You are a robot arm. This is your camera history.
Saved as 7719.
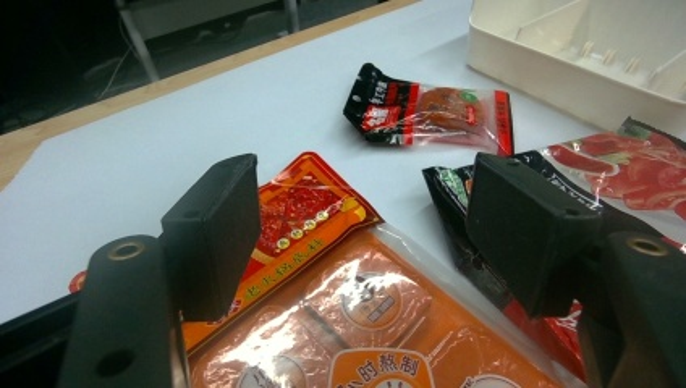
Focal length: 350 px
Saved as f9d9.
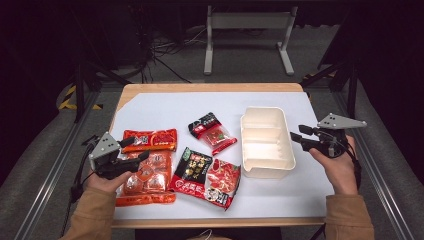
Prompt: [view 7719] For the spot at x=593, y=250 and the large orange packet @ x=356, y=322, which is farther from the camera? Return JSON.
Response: {"value": "large orange packet @ x=356, y=322"}

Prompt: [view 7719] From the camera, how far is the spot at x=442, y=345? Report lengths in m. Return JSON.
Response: {"value_m": 0.184}

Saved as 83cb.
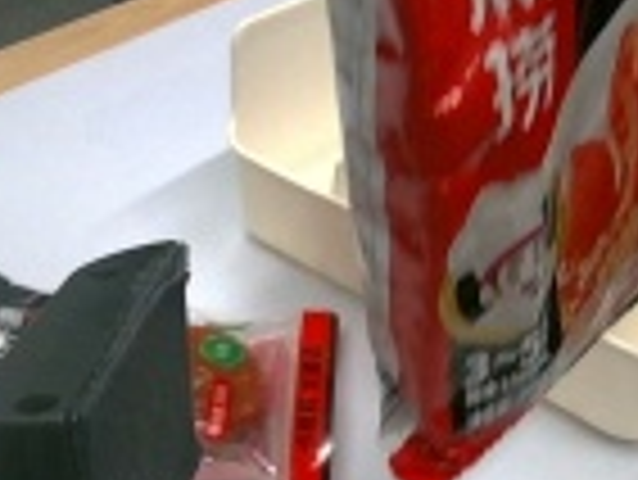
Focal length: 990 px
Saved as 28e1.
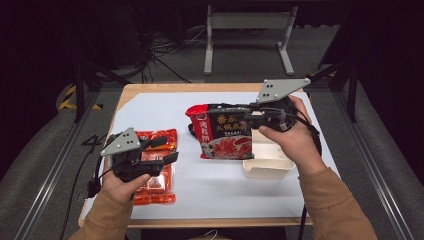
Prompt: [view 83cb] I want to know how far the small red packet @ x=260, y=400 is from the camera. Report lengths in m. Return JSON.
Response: {"value_m": 0.346}

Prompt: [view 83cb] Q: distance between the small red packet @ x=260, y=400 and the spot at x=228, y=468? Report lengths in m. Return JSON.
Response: {"value_m": 0.028}

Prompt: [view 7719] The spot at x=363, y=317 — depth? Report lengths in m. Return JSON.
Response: {"value_m": 0.191}

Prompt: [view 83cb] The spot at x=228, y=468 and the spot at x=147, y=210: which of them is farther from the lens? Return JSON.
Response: {"value": "spot at x=147, y=210"}

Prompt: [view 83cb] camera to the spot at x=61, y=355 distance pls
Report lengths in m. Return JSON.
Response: {"value_m": 0.084}

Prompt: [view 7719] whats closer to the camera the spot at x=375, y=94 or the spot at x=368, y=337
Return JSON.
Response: {"value": "spot at x=368, y=337"}

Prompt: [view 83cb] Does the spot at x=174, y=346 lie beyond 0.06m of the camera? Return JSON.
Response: {"value": true}

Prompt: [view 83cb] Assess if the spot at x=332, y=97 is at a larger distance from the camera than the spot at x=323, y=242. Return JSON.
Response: {"value": true}

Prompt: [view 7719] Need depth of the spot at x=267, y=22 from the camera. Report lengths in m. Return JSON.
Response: {"value_m": 2.225}

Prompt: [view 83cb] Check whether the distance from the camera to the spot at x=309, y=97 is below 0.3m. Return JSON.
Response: {"value": false}

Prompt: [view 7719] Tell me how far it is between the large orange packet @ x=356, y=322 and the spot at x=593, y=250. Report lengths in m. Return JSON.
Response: {"value_m": 0.137}

